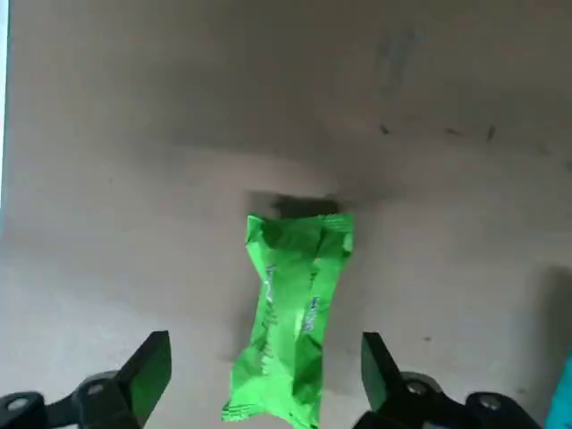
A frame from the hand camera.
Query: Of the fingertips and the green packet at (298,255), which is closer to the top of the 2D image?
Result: the green packet at (298,255)
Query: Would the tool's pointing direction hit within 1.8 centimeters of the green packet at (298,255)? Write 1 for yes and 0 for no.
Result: 0
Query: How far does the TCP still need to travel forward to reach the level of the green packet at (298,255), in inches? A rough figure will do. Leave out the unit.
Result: 1
